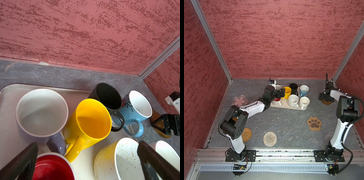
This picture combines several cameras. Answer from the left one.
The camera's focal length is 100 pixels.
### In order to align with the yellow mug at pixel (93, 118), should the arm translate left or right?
Right.

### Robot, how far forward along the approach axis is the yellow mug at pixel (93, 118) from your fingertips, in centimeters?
Around 13.4 centimeters.

